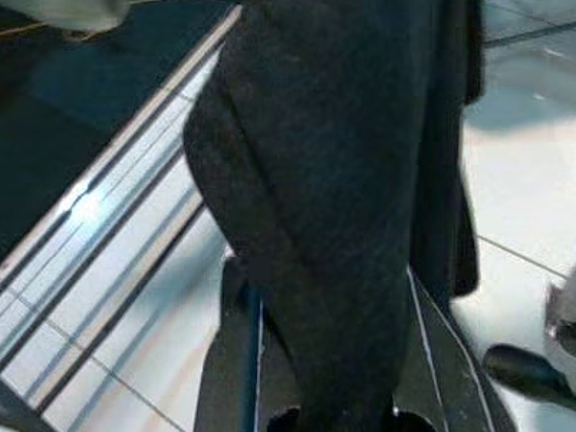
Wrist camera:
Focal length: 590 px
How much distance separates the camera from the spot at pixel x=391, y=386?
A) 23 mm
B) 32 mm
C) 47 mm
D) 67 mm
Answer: D)
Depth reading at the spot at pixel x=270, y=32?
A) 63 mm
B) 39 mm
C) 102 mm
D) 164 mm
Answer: A)
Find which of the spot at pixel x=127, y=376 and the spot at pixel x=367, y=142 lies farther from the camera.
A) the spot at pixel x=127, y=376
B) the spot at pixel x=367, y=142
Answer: A)
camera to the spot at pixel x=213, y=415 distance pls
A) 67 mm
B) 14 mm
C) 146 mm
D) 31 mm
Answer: A)
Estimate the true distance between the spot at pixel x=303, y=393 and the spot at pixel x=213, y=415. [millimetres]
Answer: 10 mm
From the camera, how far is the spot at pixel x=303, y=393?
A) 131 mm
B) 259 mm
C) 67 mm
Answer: C)
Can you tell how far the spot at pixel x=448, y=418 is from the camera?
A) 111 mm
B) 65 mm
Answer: B)
